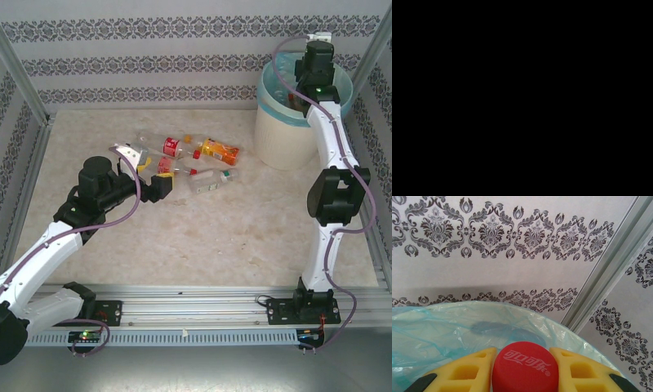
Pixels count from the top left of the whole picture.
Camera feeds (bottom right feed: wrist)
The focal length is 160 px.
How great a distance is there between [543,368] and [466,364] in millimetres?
34

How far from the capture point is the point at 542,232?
0.220 metres

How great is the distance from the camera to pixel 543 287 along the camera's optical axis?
0.300 m

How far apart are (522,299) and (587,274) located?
0.138 m

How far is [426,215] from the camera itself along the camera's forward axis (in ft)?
0.536

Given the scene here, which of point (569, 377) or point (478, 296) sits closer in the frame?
point (569, 377)

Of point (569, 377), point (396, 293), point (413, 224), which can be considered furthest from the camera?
point (396, 293)

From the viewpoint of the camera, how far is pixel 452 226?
178 millimetres

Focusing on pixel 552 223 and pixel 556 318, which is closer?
pixel 552 223

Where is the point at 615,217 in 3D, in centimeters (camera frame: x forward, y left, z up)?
(24.2, -14.3, 11.9)

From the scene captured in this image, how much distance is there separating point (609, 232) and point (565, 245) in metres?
0.078

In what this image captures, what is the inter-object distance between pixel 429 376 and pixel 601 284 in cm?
31.1

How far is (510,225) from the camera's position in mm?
199

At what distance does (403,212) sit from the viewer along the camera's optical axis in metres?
0.155

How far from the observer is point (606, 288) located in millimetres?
311

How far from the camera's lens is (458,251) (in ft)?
0.656

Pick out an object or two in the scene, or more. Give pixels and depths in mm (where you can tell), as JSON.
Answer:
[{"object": "red bottle cap", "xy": [524, 361], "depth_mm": 74}, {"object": "blue-green liner", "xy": [445, 331]}]

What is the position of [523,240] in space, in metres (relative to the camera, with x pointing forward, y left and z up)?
(0.220, -0.001, 0.076)
